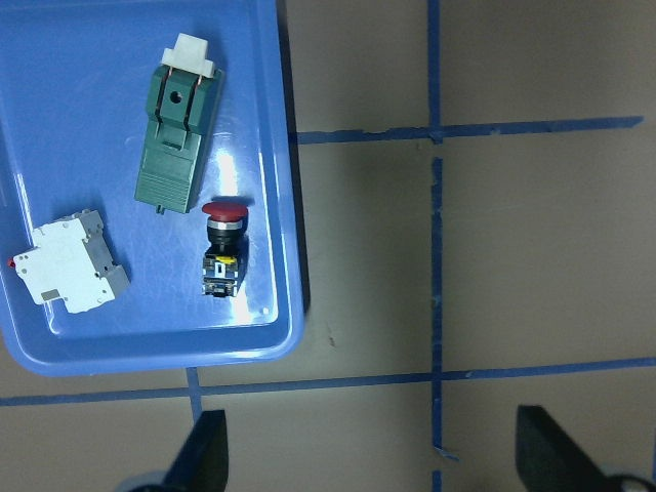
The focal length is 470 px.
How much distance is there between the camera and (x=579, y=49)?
1.307ft

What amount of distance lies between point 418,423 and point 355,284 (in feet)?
0.55

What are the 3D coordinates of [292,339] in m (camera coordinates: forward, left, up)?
(0.425, 0.036, -0.085)

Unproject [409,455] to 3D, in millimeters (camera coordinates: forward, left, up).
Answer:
(498, -81, -222)

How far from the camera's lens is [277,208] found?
0.40 m

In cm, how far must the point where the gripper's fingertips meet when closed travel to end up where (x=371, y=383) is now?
32.5

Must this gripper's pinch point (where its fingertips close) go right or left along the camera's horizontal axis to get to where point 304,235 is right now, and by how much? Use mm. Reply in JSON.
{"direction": "left", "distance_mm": 37}

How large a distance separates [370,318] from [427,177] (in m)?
0.14

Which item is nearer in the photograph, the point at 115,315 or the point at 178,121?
the point at 178,121

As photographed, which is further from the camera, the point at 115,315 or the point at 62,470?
the point at 62,470

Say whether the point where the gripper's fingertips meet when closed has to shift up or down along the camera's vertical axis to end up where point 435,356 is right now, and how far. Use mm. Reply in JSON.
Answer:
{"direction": "down", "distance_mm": 51}

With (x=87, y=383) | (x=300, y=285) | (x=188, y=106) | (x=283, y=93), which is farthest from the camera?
(x=87, y=383)

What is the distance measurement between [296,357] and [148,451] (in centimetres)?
18.5

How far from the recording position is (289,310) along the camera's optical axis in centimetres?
42.2

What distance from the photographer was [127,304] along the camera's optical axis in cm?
44.1

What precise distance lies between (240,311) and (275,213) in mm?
104

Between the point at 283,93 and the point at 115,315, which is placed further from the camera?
the point at 115,315

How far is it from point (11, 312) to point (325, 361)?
0.28 meters

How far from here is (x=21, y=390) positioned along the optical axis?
0.46 m

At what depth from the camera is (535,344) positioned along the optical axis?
0.47 metres

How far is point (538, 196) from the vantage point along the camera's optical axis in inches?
16.93

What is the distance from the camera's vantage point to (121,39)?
379 millimetres

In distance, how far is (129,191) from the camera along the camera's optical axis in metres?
0.41

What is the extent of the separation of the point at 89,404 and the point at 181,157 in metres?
0.27

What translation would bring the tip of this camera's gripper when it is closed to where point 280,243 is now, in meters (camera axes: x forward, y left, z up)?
(0.249, 0.057, 0.060)

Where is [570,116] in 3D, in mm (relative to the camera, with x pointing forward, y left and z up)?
(413, -207, 112)

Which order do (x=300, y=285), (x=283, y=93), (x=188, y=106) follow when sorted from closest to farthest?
(x=188, y=106)
(x=283, y=93)
(x=300, y=285)
